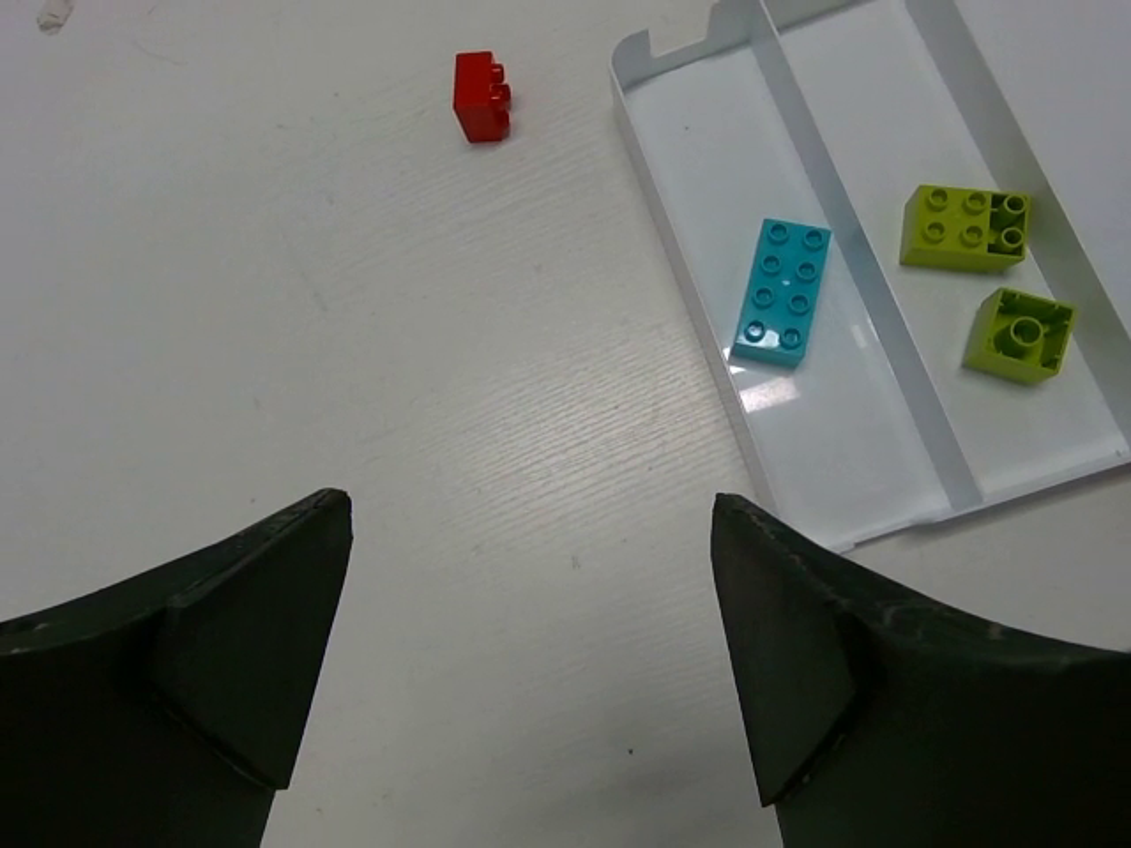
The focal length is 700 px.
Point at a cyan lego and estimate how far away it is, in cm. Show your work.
Location: (785, 292)
Endpoints: (765, 362), (799, 223)
Apparent size = √((799 - 765)² + (362 - 223)²) = 143 px
True size ≈ 6.7 cm
Depth = focal length × true size / apparent size = 700 × 6.7 / 143 = 32.8 cm
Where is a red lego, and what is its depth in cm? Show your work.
Location: (483, 96)
Endpoints: (453, 97), (509, 97)
Apparent size = 509 - 453 = 56 px
True size ≈ 3.0 cm
Depth = focal length × true size / apparent size = 700 × 3.0 / 56 = 37.5 cm
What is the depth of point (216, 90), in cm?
41.1
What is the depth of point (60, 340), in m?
0.396
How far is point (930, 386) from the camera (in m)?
0.294
